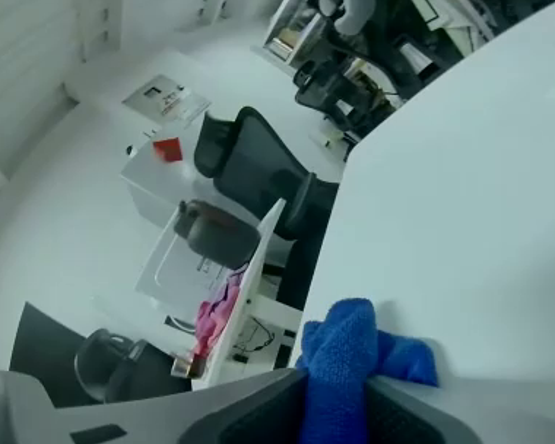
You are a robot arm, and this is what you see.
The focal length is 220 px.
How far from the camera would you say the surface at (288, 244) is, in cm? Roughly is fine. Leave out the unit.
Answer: 130
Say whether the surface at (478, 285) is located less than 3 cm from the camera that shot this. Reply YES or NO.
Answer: NO
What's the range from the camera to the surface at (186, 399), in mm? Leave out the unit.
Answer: 66
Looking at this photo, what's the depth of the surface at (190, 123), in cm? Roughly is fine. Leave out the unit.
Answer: 138
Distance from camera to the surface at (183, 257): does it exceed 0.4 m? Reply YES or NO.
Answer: YES
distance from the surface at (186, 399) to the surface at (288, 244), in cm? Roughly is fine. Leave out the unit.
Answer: 124
